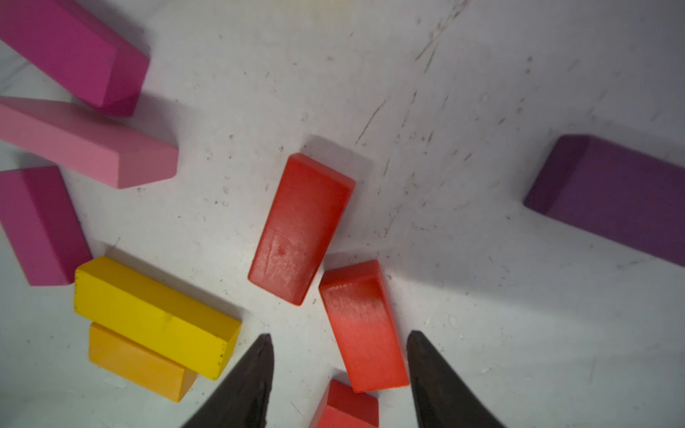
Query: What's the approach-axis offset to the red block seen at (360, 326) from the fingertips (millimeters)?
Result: 15 mm
